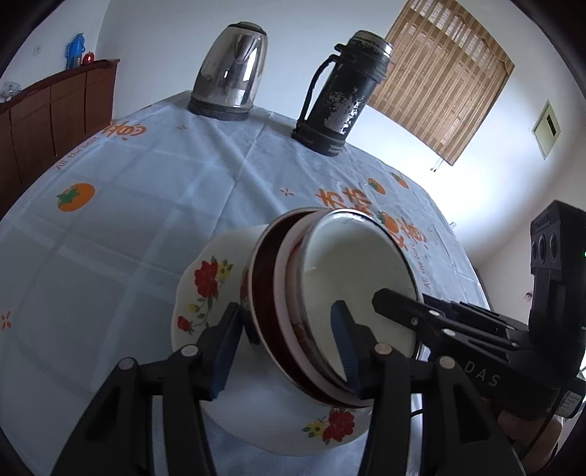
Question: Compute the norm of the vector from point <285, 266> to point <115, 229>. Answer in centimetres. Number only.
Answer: 18.6

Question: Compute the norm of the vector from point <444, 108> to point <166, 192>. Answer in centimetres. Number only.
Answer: 213.6

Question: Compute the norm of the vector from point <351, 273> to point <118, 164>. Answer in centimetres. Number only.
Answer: 31.6

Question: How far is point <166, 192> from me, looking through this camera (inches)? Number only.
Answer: 9.1

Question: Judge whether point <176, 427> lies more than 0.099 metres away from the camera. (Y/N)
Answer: N.

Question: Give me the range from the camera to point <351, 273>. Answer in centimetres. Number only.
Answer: 15.8

